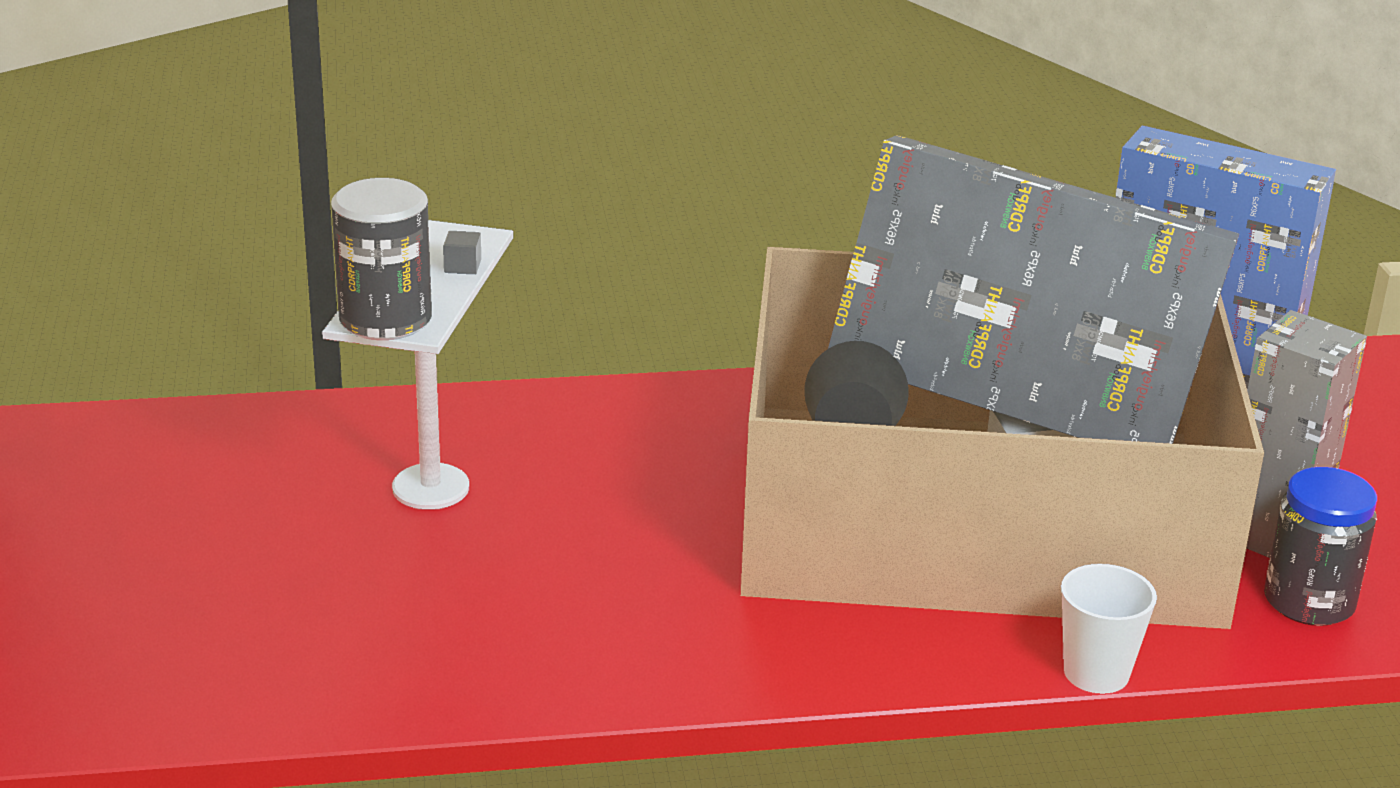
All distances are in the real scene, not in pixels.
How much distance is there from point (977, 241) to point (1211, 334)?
0.779 feet

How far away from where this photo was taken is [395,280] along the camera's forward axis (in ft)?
5.556

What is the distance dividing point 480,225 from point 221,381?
2.427ft

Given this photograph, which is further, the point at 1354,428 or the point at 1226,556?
the point at 1354,428

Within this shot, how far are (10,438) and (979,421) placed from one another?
88.7 centimetres

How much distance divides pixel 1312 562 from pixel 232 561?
884mm

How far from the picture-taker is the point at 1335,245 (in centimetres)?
435.9

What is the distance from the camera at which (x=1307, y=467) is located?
1807mm

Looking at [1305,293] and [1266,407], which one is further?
[1305,293]

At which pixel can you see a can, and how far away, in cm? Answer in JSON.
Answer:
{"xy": [382, 258], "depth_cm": 168.1}

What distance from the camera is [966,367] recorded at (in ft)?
6.158

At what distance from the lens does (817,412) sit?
70.92 inches

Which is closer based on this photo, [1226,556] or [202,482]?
[1226,556]

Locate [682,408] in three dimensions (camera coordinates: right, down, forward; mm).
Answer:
(-16, 14, 2051)

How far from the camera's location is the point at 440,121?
15.598ft

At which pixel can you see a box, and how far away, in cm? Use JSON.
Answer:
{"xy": [1032, 293], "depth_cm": 184.8}

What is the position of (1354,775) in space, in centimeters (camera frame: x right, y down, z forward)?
(89.2, 52.0, 297.7)

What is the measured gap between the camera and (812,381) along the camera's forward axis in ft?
6.116

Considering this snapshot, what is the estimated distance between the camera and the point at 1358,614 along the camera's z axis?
180.1 centimetres
